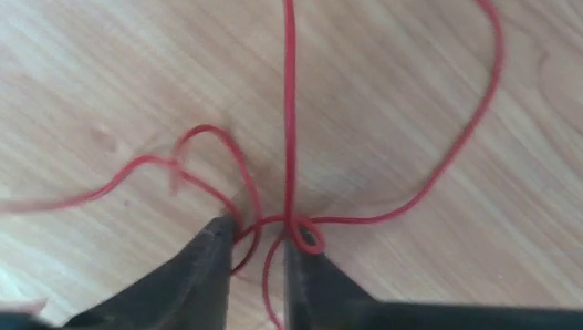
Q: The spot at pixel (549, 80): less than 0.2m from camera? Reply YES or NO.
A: YES
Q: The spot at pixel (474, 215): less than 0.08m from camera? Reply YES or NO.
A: NO
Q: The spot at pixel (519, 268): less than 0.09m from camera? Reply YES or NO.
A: NO
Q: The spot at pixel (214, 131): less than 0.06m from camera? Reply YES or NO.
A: NO
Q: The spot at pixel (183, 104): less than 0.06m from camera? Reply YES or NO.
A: NO
